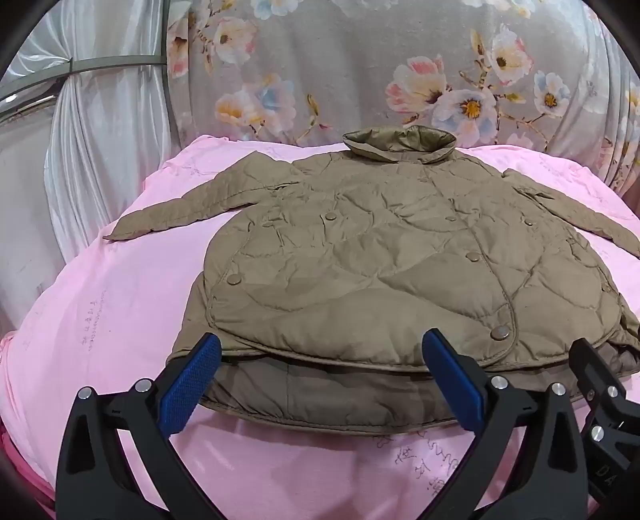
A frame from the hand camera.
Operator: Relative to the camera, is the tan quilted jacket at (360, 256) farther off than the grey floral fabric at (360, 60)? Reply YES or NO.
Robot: NO
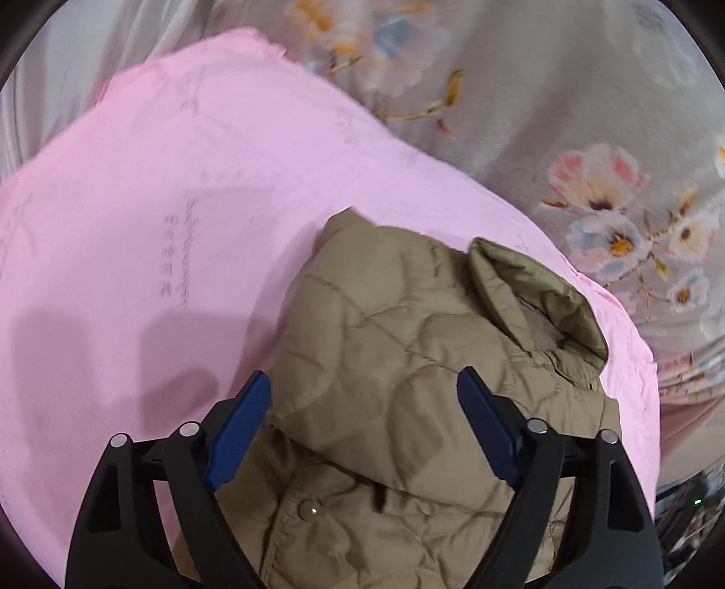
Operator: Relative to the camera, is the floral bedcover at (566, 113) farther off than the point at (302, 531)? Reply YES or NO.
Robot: YES
